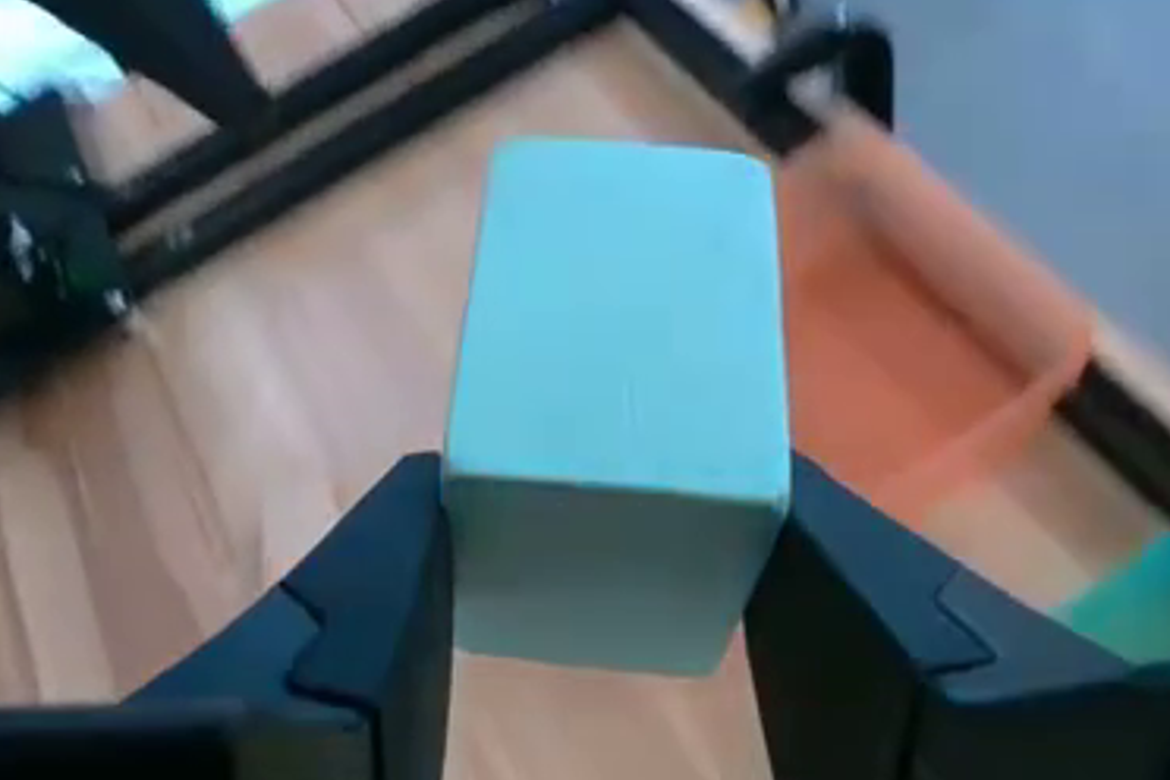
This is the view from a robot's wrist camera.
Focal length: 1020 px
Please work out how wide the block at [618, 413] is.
Around 29 millimetres across.

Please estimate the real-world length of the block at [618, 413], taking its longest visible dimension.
close to 57 millimetres

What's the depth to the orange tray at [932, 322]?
Close to 428 millimetres.

